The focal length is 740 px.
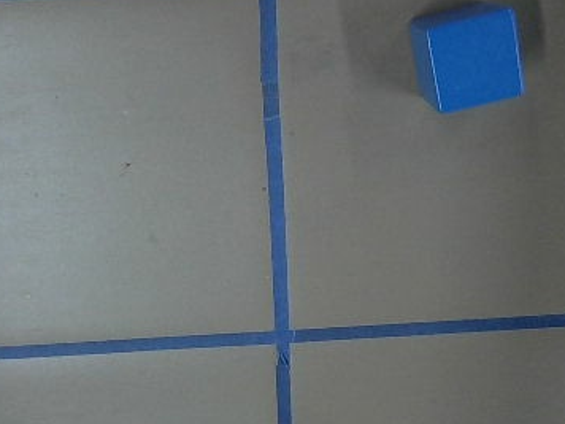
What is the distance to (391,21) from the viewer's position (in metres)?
0.446

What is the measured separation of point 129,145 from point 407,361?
0.244 meters

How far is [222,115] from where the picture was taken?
462 millimetres

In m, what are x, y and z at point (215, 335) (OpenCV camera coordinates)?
(-0.047, 0.086, 0.512)

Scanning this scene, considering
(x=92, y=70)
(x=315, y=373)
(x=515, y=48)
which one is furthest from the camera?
(x=315, y=373)

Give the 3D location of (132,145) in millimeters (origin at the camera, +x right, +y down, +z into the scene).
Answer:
(-95, -42, 466)

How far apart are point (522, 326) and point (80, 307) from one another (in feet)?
1.006

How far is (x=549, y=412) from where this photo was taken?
1.777ft

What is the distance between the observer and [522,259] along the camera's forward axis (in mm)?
501

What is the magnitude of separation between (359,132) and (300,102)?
0.042 m

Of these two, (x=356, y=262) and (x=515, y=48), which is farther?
(x=356, y=262)

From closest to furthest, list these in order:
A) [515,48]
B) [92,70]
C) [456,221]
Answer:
1. [515,48]
2. [92,70]
3. [456,221]

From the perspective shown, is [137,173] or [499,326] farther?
[499,326]

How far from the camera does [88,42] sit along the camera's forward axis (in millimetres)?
445

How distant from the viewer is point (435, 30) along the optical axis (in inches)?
15.78

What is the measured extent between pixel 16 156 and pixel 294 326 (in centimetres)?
21.4

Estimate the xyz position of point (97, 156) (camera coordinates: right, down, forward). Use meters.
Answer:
(-0.117, -0.035, 0.468)

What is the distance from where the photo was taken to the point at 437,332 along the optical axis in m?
0.517

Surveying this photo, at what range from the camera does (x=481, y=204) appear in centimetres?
48.7

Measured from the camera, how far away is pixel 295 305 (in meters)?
0.506

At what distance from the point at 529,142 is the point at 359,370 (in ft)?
0.642

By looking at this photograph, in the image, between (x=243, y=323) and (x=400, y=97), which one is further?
(x=243, y=323)

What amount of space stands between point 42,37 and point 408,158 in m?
0.238
